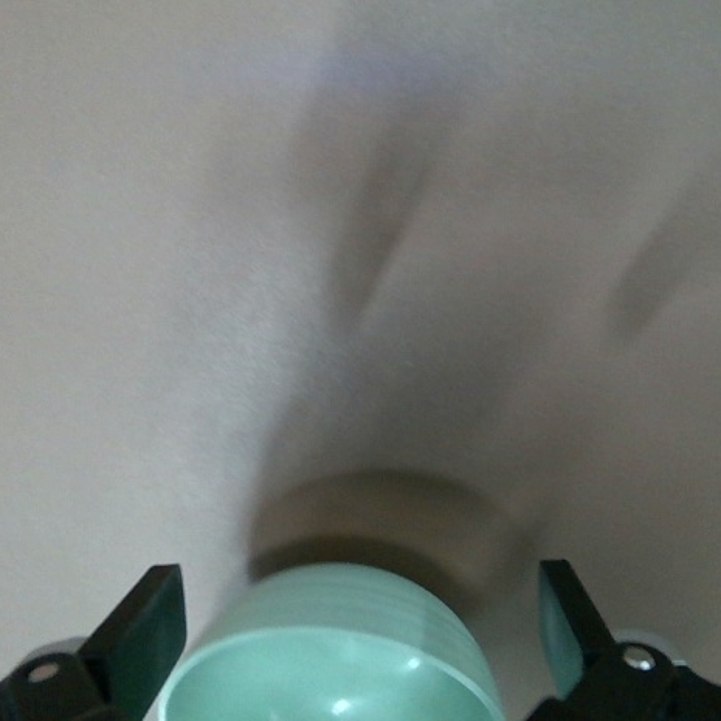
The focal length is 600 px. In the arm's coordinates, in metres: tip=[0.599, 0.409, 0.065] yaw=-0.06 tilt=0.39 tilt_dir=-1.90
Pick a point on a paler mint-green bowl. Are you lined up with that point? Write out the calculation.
Paler mint-green bowl: at (267, 652)
Spot straight below the gripper: (392, 427)
Error right in the image ≈ -0.054 m
Error up in the image ≈ -0.108 m
Image right, in the arm's axes = (cos(yaw), sin(yaw)) = (cos(-0.06), sin(-0.06)) = (0.998, -0.060)
Image up, in the arm's axes = (-sin(yaw), cos(yaw)) = (0.060, 0.998)
Move = error right × image right + error up × image up = -0.054 × (0.998, -0.060) + (-0.108) × (0.060, 0.998) = (-0.060, -0.105) m
Goal = tip + move = (0.599, 0.409) + (-0.060, -0.105) = (0.539, 0.304) m
Distance to move = √((-0.060)² + (-0.105)²) = 0.121 m
Lined up (within 0.02 m)? 0.121 ≥ 0.02, so no
